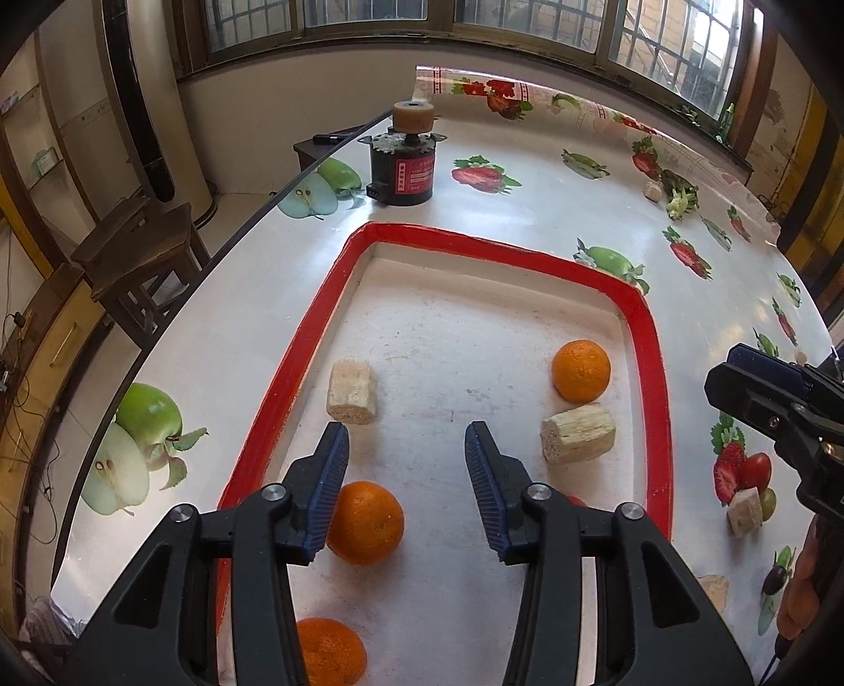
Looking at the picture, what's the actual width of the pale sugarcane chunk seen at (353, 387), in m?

0.023 m

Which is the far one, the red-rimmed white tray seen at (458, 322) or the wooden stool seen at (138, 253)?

The wooden stool

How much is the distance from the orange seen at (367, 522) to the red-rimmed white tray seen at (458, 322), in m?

0.129 m

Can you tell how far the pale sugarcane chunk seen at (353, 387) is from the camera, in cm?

15.2 cm

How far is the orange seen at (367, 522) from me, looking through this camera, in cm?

11.0 cm

